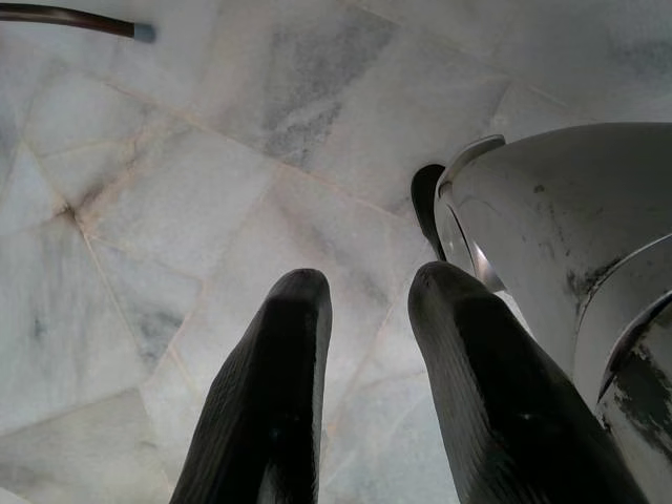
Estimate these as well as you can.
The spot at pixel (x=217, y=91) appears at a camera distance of 65.0 cm.
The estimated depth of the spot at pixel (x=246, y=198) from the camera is 66.5 cm.
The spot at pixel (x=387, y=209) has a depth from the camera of 63.8 cm.
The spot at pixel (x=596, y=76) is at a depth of 58.4 cm.
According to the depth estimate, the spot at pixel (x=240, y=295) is 68.7 cm from the camera.
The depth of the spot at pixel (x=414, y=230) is 63.7 cm.
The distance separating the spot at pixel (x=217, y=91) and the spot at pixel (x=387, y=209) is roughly 31.6 cm.
